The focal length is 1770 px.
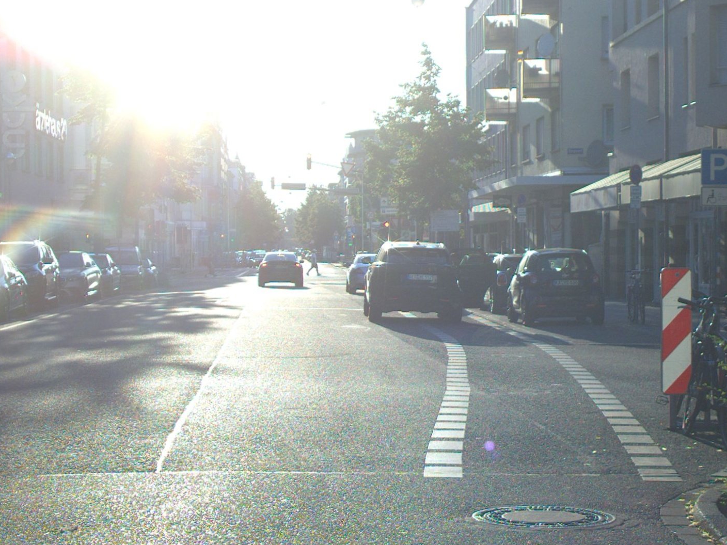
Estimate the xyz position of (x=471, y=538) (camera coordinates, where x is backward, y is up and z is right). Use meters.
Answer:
(-9.22, -1.38, 0.56)

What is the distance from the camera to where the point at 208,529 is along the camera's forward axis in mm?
9353

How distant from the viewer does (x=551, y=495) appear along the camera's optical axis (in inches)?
429

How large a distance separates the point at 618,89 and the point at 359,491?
169ft

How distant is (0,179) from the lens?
60180mm

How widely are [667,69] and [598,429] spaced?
3342 centimetres

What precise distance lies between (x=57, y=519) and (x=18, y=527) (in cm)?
30

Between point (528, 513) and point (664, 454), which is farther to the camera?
point (664, 454)

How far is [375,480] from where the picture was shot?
1129 centimetres

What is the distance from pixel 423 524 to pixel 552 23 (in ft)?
194

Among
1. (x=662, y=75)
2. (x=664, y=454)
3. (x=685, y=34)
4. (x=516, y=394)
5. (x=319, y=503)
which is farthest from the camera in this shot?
(x=662, y=75)

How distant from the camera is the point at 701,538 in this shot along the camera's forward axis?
30.7 feet

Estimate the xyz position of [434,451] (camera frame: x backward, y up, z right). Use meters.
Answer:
(-12.90, -1.30, 0.52)

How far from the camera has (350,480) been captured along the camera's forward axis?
1131cm

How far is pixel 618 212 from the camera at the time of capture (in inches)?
2160

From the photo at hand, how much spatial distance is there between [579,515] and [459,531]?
963 mm

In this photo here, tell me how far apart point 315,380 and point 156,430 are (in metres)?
6.18

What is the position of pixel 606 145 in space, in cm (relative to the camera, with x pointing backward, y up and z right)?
(-6139, 438, 843)

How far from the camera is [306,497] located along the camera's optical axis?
10.5 meters

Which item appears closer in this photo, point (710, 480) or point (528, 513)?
point (528, 513)

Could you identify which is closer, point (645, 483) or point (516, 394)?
point (645, 483)

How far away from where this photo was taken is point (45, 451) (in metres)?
12.8

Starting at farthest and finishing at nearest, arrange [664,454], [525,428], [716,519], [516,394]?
[516,394] > [525,428] > [664,454] > [716,519]
